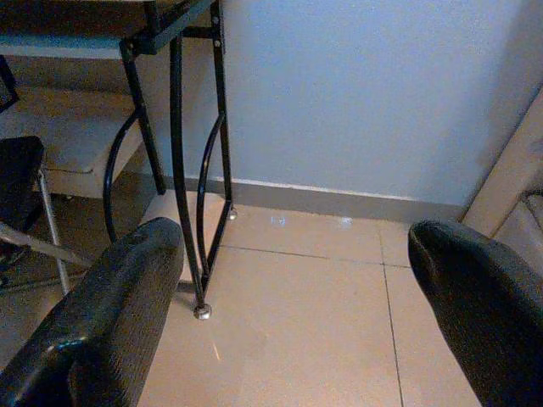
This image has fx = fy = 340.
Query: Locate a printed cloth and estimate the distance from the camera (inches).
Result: This photo doesn't show any printed cloth.
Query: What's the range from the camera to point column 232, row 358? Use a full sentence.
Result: The camera sees point column 232, row 358 at a depth of 29.8 inches.
